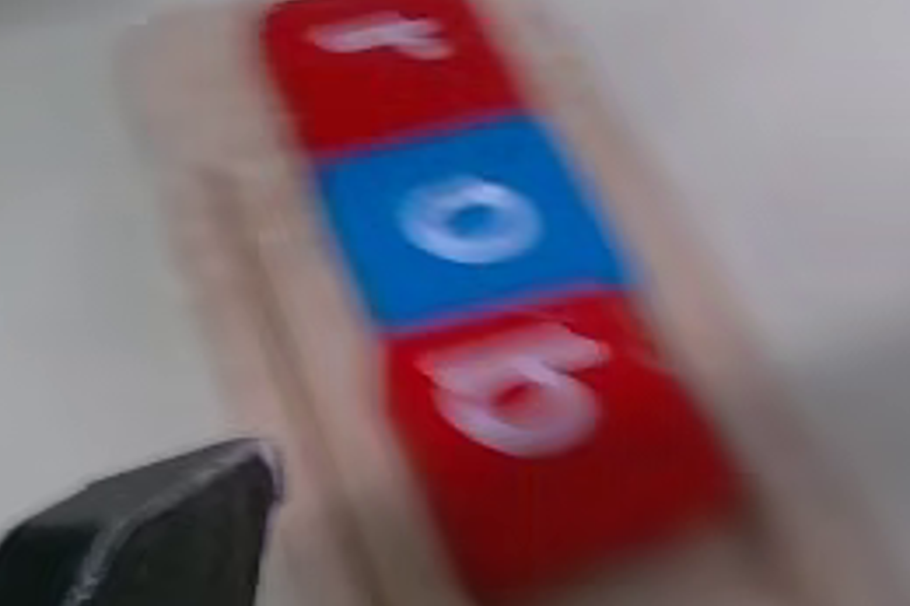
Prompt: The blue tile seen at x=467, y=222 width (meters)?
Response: ~0.031 m

